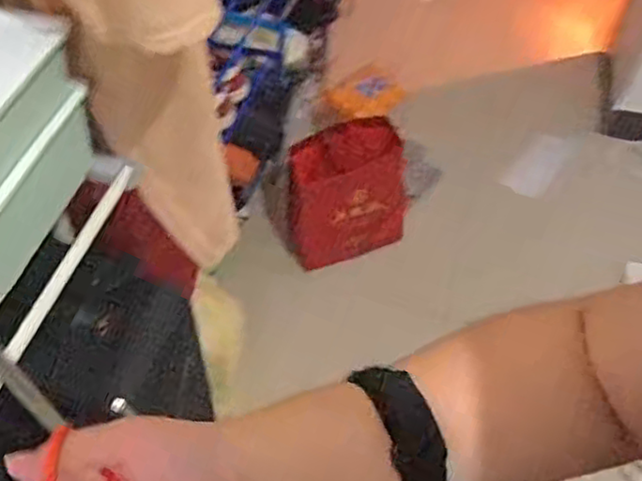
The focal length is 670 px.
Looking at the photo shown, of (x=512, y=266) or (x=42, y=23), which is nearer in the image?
(x=42, y=23)

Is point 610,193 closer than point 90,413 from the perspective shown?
No

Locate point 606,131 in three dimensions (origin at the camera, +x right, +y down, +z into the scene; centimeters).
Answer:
(92.0, -36.2, 235.8)

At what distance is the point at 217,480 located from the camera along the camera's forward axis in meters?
0.324

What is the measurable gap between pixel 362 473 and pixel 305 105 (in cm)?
182.3

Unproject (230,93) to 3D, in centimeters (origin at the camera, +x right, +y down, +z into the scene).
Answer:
(-20.4, -33.0, 146.7)

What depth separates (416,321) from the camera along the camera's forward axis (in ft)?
5.969

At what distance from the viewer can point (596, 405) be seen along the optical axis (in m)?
0.336

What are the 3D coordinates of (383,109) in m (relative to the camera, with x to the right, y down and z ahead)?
(0.198, -0.436, 2.247)

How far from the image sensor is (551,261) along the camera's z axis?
2.034 metres

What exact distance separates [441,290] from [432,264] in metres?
0.098

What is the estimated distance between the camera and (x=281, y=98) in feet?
6.649

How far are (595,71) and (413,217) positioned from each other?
0.878 meters

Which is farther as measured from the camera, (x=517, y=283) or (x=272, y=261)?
(x=517, y=283)

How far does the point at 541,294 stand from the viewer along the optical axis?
6.638 feet

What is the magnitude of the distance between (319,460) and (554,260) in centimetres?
181.7

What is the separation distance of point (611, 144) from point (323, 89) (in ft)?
3.145

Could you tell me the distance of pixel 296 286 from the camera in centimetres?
176.0

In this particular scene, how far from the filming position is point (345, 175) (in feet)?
5.693

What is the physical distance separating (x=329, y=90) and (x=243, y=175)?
2.004ft

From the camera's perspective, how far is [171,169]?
32.73 inches

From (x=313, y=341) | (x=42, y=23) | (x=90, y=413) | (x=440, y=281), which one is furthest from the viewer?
(x=440, y=281)

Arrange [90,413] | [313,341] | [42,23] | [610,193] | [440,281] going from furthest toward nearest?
[610,193] → [440,281] → [313,341] → [90,413] → [42,23]
